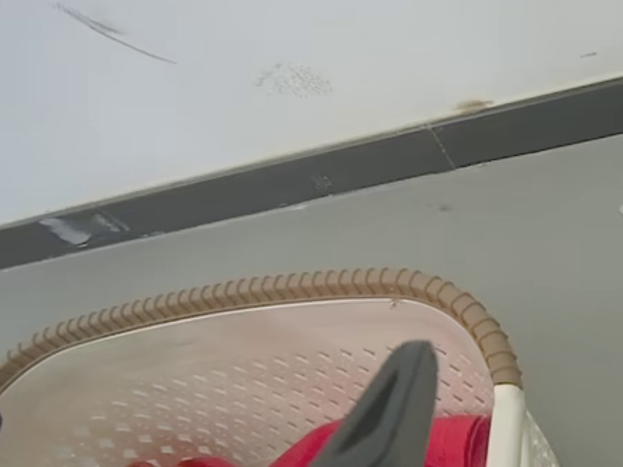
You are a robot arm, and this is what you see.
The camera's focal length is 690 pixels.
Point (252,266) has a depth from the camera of 577mm.
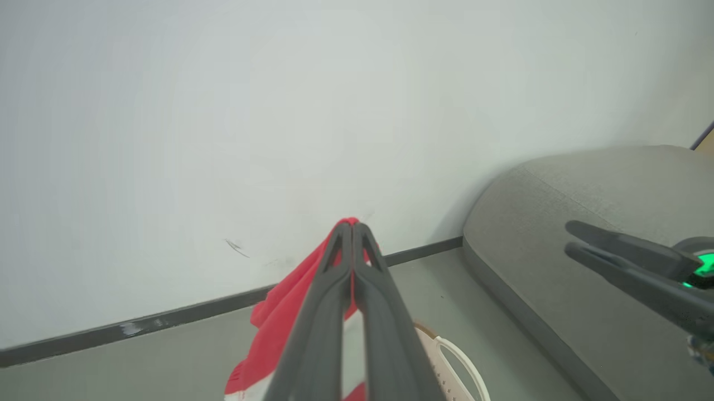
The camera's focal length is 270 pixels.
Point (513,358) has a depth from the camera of 571mm.
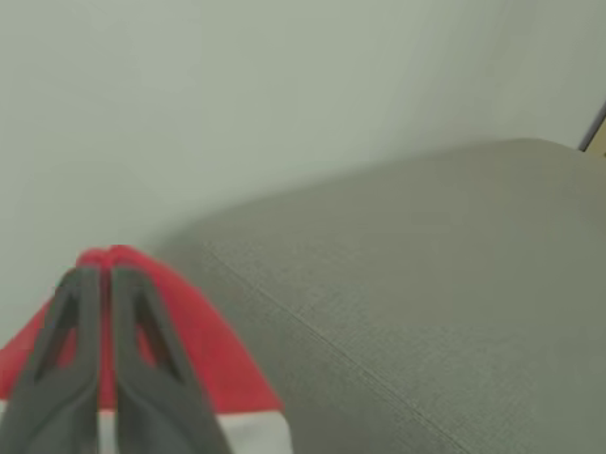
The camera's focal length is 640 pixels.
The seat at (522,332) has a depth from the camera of 706mm.
